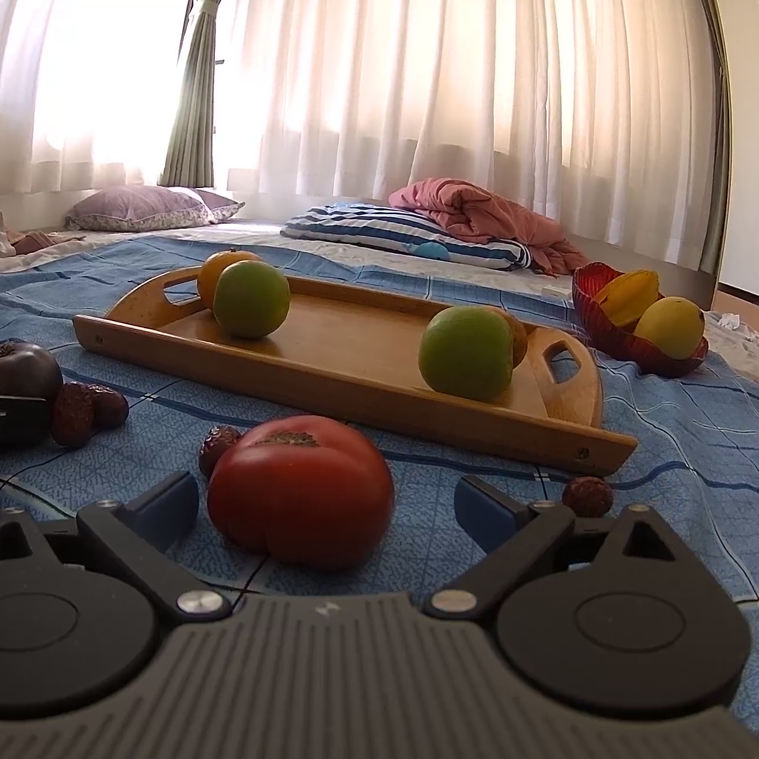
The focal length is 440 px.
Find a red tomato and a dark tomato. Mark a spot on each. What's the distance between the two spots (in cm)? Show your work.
Red tomato: at (299, 490), depth: about 11.6 cm
Dark tomato: at (6, 367), depth: about 16.1 cm
Gap across the image: about 14.5 cm
Depth gap = 16.1 - 11.6 = 4.5 cm
Distance = sqrt(gap across the image^2 + depth gap^2) = sqrt(14.5^2 + 4.5^2) = 15.2 cm
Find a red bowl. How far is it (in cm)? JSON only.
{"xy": [620, 333], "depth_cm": 41.7}
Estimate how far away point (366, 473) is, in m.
0.122
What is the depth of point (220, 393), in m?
0.252
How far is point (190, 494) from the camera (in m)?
0.124
